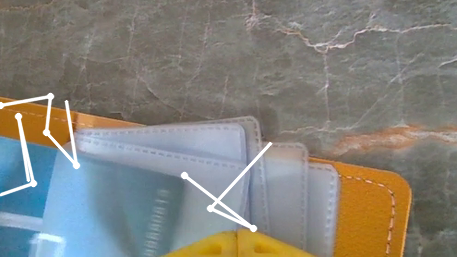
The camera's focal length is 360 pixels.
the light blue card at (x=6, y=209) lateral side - left
